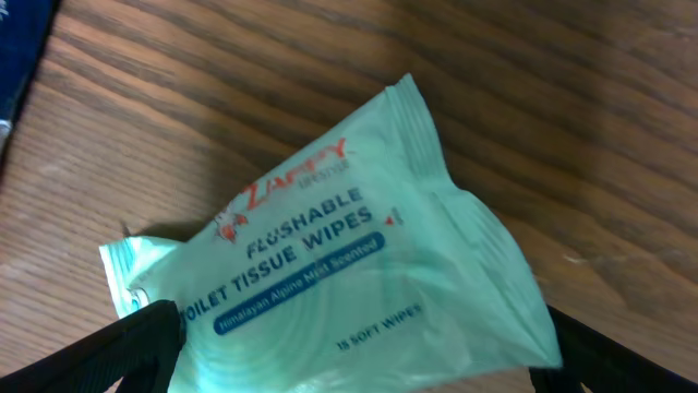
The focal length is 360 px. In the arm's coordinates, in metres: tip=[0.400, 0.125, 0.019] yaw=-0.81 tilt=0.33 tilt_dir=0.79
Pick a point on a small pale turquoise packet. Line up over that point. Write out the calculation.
Small pale turquoise packet: at (350, 285)
Spot straight below the gripper: (348, 322)
Error right in the picture ≈ 0.000 m
Error up in the picture ≈ 0.012 m
Picture right, in the arm's axes = (cos(yaw), sin(yaw)) = (cos(-0.81), sin(-0.81)) = (0.689, -0.724)
Picture up, in the arm's axes = (-sin(yaw), cos(yaw)) = (0.724, 0.689)
Move = error right × picture right + error up × picture up = 0.000 × (0.689, -0.724) + 0.012 × (0.724, 0.689) = (0.009, 0.008) m
Goal = tip + move = (0.400, 0.125) + (0.009, 0.008) = (0.409, 0.133) m
Length of the move = √(0.009² + 0.008²) = 0.012 m
Lined up before the move (within 0.02 m)? 0.012 < 0.02, so yes
